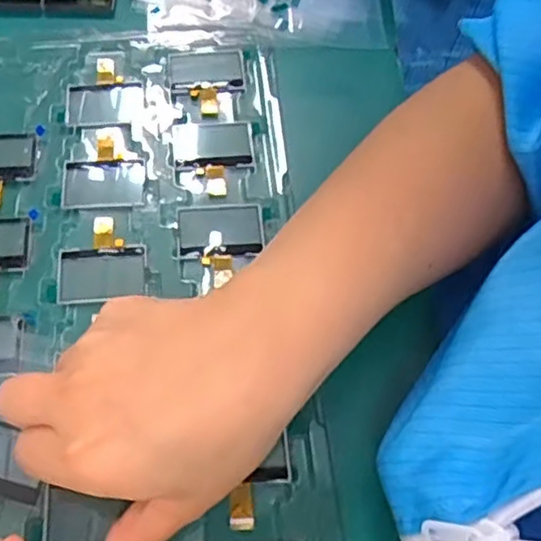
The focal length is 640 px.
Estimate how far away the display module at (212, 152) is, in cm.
36.9
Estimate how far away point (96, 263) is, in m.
0.338
